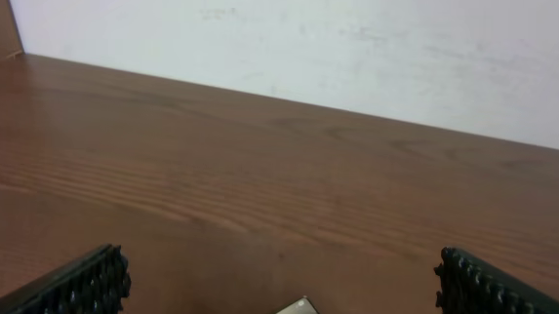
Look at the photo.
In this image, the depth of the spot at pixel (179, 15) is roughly 21.7 inches.
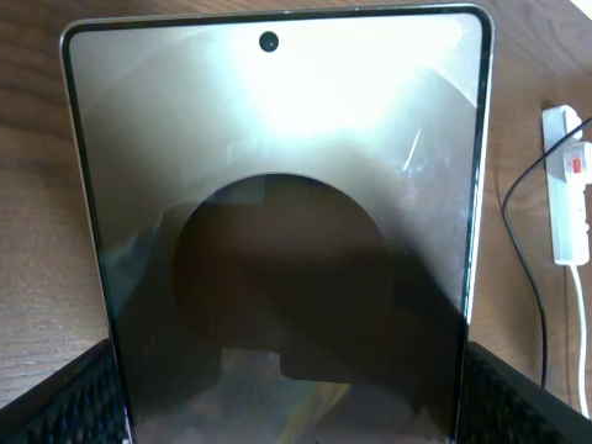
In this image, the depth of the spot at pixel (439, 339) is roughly 3.4 inches.
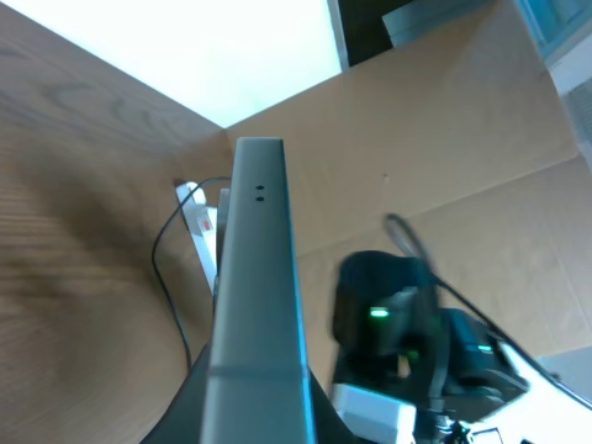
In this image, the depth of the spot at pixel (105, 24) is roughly 21.4 inches.
